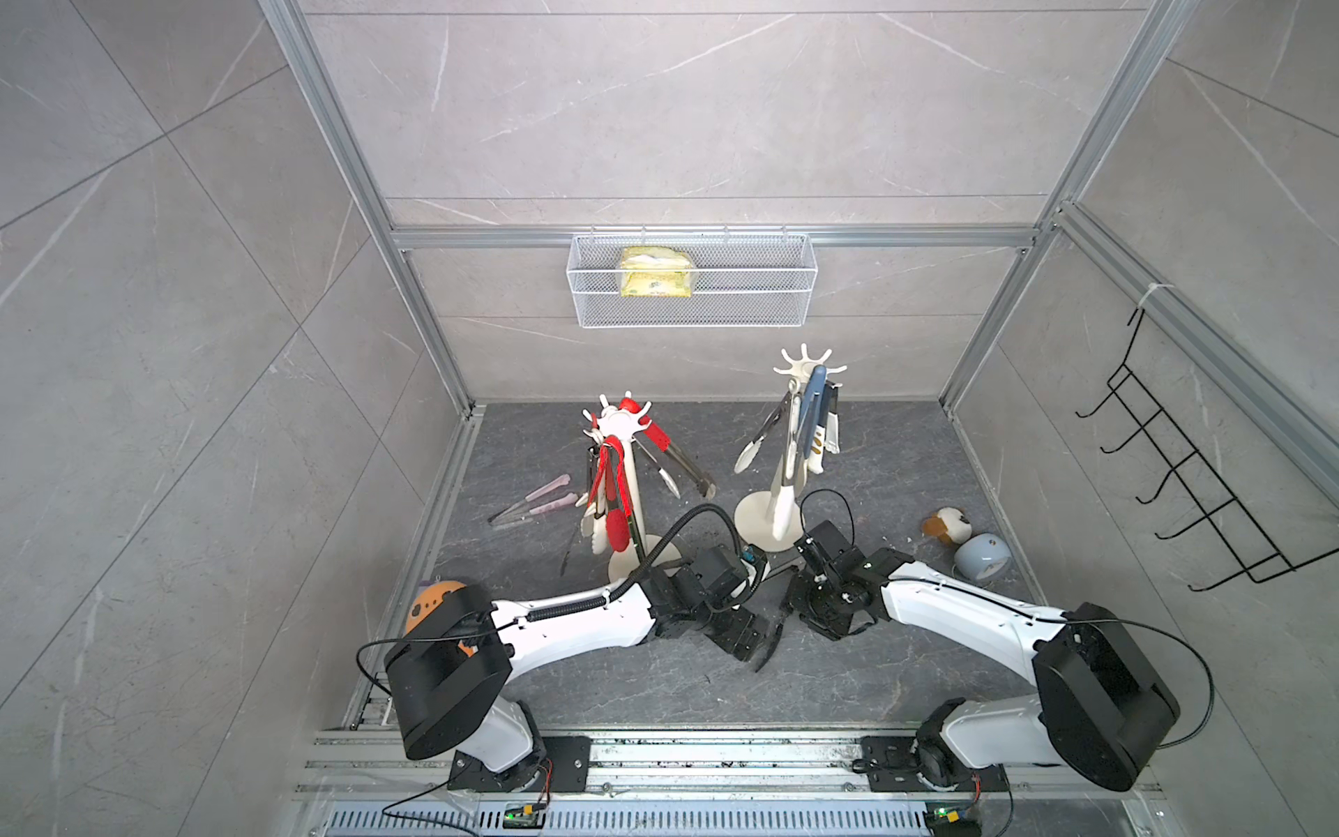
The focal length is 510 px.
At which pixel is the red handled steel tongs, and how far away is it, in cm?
(701, 483), 85.3 cm
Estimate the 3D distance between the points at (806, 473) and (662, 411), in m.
0.49
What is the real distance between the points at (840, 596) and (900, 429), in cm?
64.6
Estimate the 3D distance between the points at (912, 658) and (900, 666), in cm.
2.6
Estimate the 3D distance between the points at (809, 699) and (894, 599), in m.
0.32
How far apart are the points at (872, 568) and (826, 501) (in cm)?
42.6
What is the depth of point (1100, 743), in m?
0.42
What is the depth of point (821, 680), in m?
0.83
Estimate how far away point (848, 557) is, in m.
0.70
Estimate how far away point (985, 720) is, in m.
0.58
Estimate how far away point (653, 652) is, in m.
0.86
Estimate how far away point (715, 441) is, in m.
1.16
